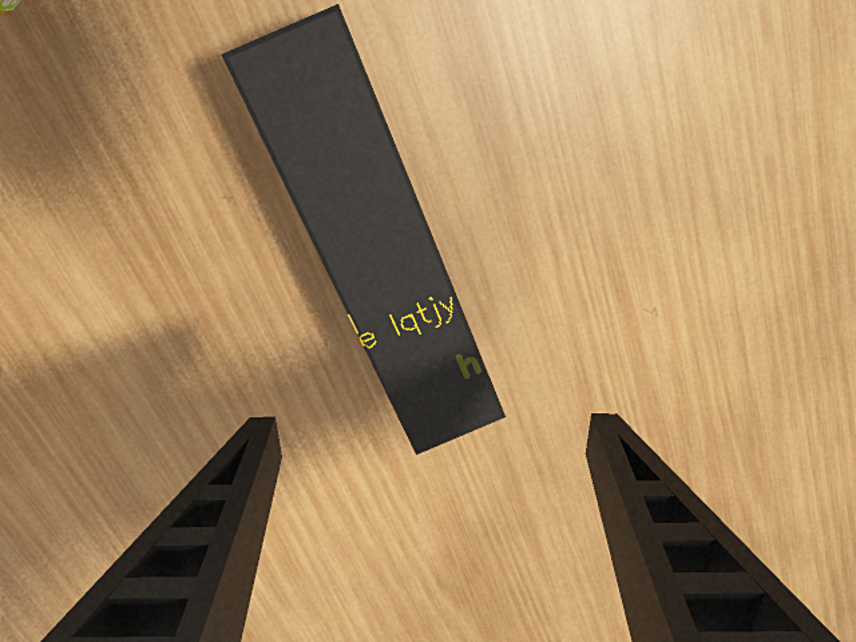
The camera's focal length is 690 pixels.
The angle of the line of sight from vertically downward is 24 deg.
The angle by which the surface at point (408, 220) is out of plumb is 90 deg.
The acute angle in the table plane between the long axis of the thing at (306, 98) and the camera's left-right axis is 68 deg.
